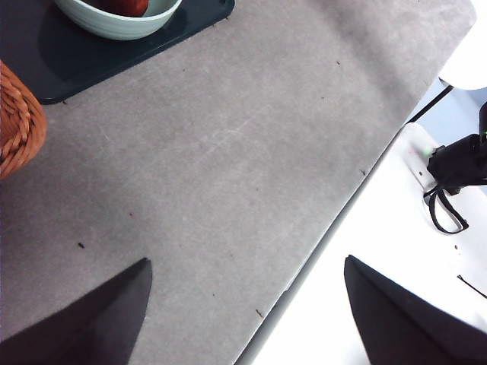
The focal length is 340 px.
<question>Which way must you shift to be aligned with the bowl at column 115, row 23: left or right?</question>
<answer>Left.</answer>
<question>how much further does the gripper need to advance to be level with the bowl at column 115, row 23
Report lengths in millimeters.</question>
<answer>206 mm.</answer>
